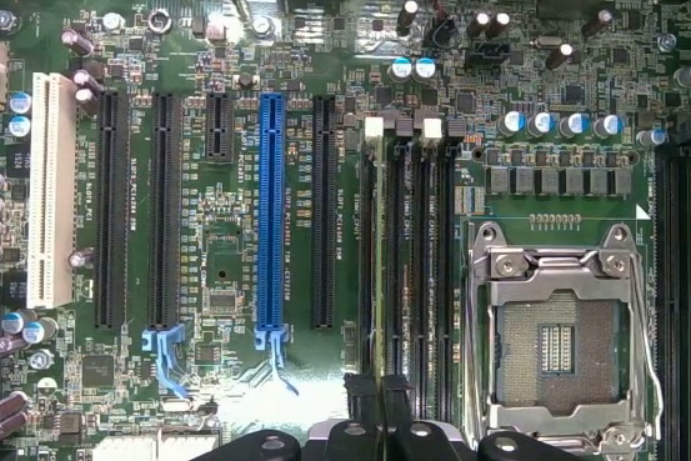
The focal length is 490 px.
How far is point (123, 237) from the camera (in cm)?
19.3
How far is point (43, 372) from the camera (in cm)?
19.1
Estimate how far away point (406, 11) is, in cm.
19.3
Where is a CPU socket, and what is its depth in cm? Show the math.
Position in the image: (561, 332)
Edges: (462, 344), (648, 348)
Size in pixels = √((648 − 462)² + (348 − 344)²) = 186 px
Real size ≈ 7.9 cm
Distance = focal length × real size ÷ size in pixels = 490 × 7.9 ÷ 186 = 20.8 cm
